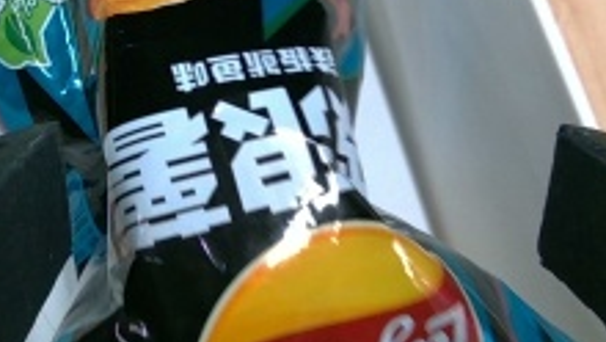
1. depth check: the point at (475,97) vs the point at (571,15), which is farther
the point at (571,15)
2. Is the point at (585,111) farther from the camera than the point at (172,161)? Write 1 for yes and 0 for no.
1
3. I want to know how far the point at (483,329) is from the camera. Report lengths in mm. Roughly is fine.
122 mm
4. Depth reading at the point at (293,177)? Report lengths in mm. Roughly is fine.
104 mm
